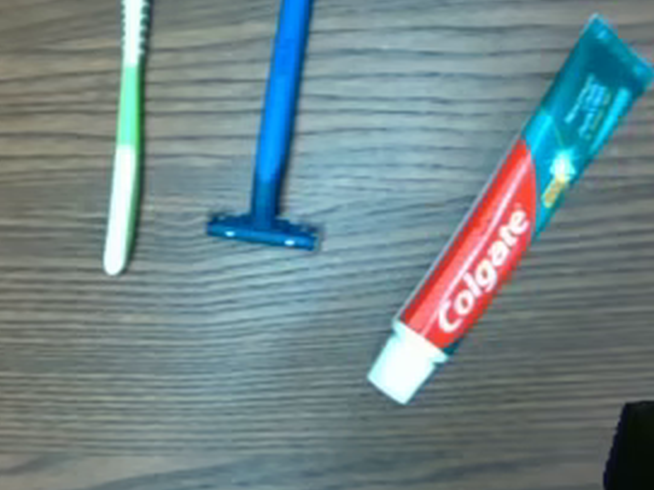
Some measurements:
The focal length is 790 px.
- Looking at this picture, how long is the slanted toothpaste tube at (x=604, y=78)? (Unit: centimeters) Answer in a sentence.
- The true length of the slanted toothpaste tube at (x=604, y=78), not its pixel size, is 14.5 centimeters.
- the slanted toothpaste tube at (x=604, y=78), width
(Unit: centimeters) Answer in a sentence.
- A grasp on the slanted toothpaste tube at (x=604, y=78) requires a jaw opening of about 2.2 centimeters.
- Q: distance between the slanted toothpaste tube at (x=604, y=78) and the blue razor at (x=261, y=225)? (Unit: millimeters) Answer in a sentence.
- A straight line from the slanted toothpaste tube at (x=604, y=78) to the blue razor at (x=261, y=225) would be 129 millimeters long.
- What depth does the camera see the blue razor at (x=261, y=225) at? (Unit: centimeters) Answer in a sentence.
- The blue razor at (x=261, y=225) appears at a camera distance of 28.8 centimeters.
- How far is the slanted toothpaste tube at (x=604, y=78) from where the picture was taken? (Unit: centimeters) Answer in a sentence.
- Seen from the camera, the slanted toothpaste tube at (x=604, y=78) lies at a depth of 26.7 centimeters.
